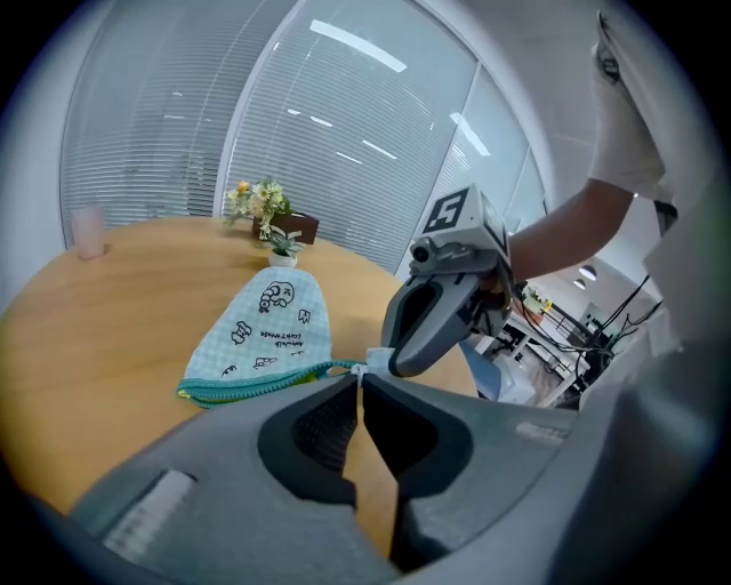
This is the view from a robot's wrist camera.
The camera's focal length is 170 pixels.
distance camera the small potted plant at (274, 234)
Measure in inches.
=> The camera is 12.9 in from the small potted plant at (274, 234).
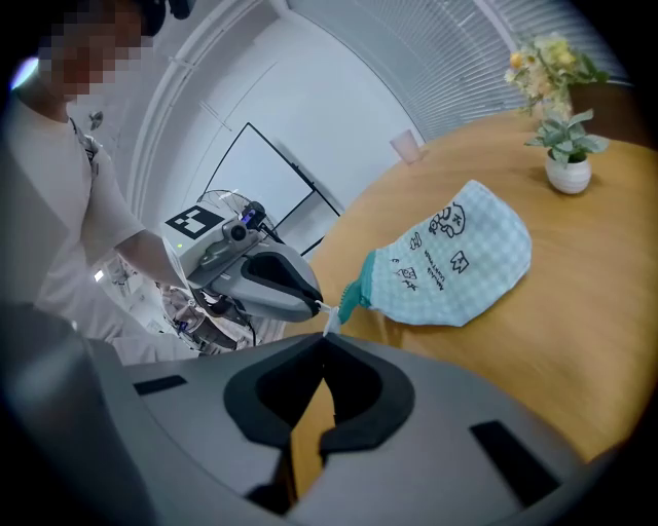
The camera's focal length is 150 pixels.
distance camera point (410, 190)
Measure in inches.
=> The camera is 13.0 in from point (410, 190).
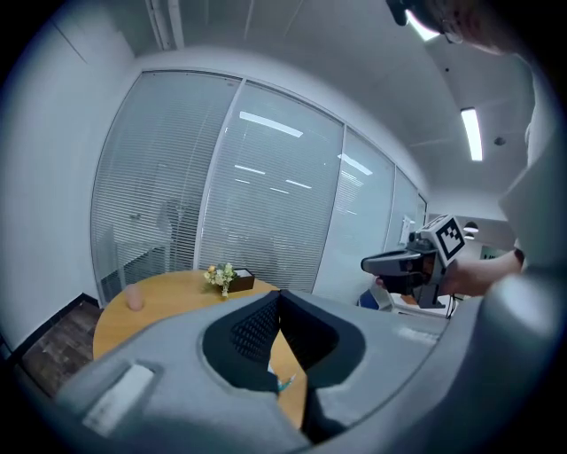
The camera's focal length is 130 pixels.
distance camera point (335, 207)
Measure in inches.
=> The camera is 51.6 in from point (335, 207).
